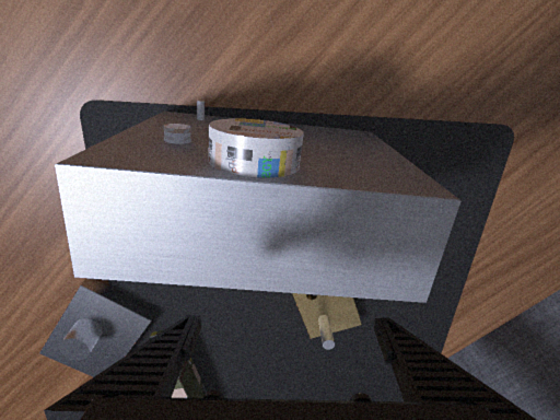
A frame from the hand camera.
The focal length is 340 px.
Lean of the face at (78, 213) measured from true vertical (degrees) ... 90°
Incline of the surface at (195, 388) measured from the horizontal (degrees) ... 90°
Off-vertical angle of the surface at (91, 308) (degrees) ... 90°
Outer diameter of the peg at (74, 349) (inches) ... 1.1 inches
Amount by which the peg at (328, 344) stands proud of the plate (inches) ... 1.4 inches
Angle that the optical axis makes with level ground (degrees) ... 66°
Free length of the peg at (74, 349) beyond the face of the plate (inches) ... 1.1 inches
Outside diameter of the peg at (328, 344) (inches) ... 0.5 inches
